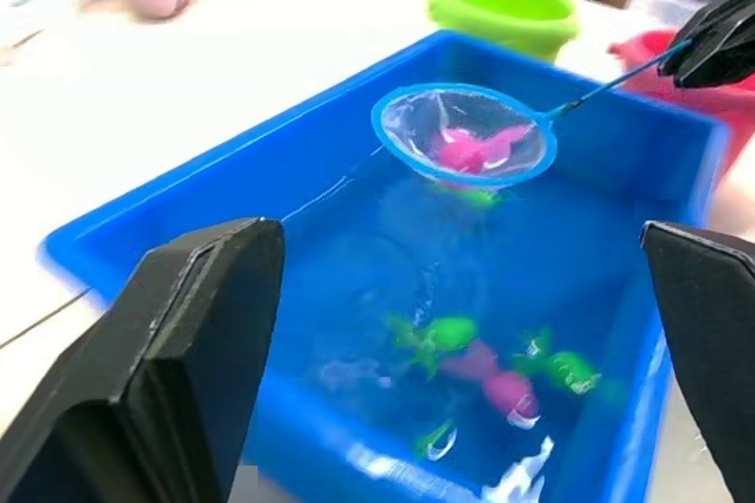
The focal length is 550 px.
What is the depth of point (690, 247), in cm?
8.3
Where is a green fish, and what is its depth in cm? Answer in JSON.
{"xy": [449, 334], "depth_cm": 23.2}
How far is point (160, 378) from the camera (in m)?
0.057
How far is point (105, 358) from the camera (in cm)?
5.7
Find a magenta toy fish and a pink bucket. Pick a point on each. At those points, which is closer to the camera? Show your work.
Magenta toy fish: pixel (507, 390), depth ≈ 21.4 cm
Pink bucket: pixel (754, 103), depth ≈ 25.1 cm
Comparison: 21.4 < 25.1
Answer: magenta toy fish
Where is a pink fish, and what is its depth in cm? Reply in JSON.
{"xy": [473, 151], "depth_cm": 26.1}
